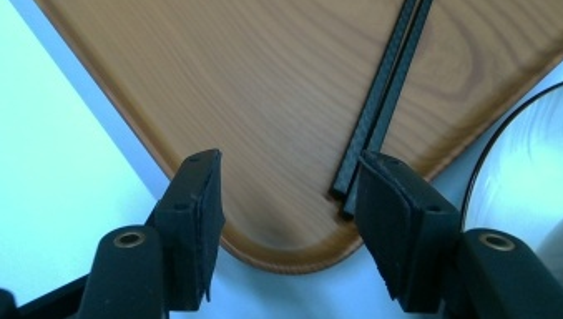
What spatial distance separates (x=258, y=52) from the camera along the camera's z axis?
0.517ft

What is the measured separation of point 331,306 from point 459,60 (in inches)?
4.88

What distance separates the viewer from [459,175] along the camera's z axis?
153 millimetres

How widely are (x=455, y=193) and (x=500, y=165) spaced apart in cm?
2.2

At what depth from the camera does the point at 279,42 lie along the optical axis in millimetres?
161

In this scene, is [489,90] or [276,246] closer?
[276,246]

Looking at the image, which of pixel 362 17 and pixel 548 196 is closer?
pixel 548 196

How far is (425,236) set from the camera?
0.073 m

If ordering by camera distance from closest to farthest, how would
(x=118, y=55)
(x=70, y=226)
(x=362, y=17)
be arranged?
(x=70, y=226)
(x=118, y=55)
(x=362, y=17)

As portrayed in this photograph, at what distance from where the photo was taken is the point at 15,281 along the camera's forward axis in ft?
0.378

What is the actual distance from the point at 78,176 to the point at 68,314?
0.079m

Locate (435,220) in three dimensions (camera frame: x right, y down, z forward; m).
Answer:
(0.030, 0.012, 0.072)

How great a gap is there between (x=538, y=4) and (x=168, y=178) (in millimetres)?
200

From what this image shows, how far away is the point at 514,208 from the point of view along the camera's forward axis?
140mm

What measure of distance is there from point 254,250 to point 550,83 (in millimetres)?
159

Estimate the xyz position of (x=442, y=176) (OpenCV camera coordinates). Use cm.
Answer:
(6.6, 0.7, 15.2)

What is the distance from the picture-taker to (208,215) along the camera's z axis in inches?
3.17

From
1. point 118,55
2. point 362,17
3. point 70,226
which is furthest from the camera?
point 362,17

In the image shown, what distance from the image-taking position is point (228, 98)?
5.85 inches

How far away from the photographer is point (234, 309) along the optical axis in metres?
0.123

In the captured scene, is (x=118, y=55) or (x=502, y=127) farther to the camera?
(x=118, y=55)

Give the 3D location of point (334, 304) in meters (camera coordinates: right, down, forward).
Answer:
(0.019, 0.052, 0.129)

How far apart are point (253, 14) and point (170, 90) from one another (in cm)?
5.3
